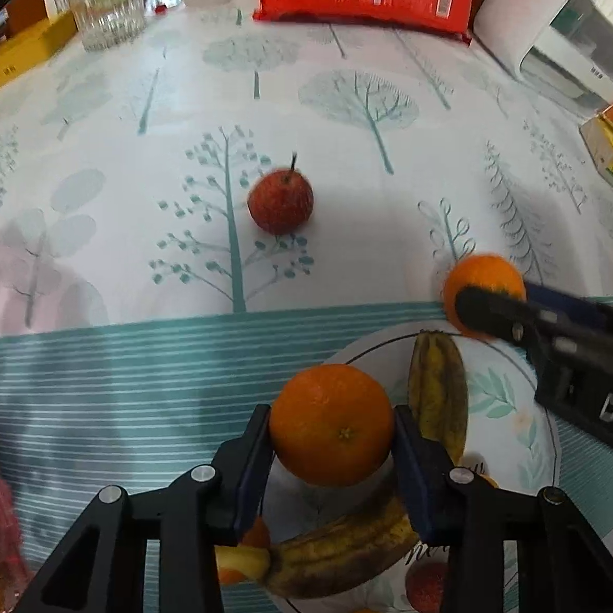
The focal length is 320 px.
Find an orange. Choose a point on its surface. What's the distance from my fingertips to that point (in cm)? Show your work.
Where the fingertips would meet: pixel (326, 416), depth ≈ 13.1 cm
Orange: pixel (330, 425), depth ≈ 9.6 cm
Forward = object depth − fingertip depth = 9.6 − 13.1 = -3.5 cm
Right of the fingertips ≈ 0.1 cm
Down from the fingertips ≈ -0.6 cm
Distance = √(forward² + right² + down²) = √((-3.5)² + 0.1² + (-0.6)²) = 3.6 cm
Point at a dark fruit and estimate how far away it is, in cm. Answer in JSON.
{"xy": [281, 201], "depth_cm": 13.9}
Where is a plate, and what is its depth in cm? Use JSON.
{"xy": [510, 437], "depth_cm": 16.5}
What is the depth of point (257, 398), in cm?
14.1
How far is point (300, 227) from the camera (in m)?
0.164
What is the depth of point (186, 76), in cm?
17.6
